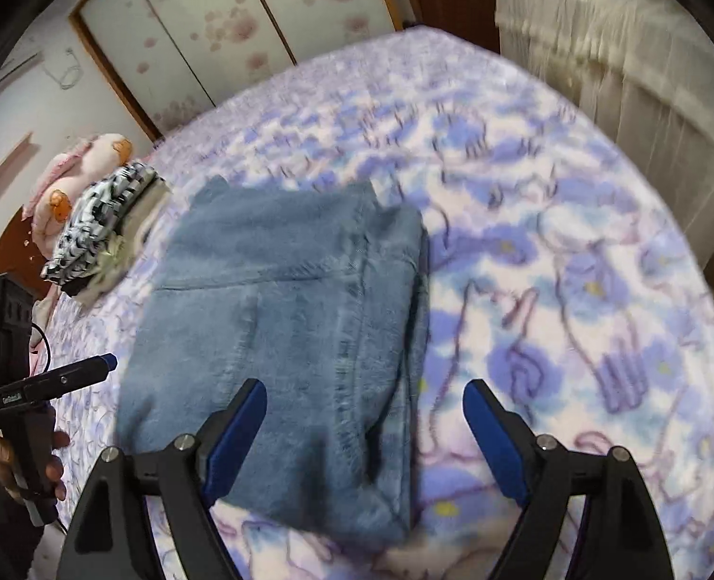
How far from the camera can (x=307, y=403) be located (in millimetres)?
169

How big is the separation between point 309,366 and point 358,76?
667mm

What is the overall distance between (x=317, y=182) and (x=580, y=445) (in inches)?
13.35

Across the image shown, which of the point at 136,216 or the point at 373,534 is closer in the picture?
the point at 373,534

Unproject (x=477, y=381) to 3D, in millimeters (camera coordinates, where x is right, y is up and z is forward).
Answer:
(48, -36, 105)

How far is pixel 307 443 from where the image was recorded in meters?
0.148

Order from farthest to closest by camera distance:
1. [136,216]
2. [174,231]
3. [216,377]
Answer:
[136,216]
[174,231]
[216,377]

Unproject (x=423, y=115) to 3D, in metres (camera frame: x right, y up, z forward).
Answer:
(0.087, 0.235, 0.333)

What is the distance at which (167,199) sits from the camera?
1.822 ft

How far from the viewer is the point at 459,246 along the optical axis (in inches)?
7.97

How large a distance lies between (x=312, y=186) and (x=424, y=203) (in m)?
0.143

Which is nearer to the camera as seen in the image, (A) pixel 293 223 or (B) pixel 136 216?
(A) pixel 293 223

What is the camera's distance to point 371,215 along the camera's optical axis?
0.683 ft

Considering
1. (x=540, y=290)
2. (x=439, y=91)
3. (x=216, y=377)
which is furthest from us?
(x=439, y=91)

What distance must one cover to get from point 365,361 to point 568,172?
0.821 ft

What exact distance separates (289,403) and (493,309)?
0.142 metres

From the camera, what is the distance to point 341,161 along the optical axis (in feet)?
1.035

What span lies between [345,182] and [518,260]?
0.629 feet

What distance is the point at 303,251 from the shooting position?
0.227 meters

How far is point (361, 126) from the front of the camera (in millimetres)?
376

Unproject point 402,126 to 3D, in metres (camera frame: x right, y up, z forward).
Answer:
(0.058, 0.215, 0.336)

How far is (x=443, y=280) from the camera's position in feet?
0.637

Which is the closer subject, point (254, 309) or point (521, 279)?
point (521, 279)
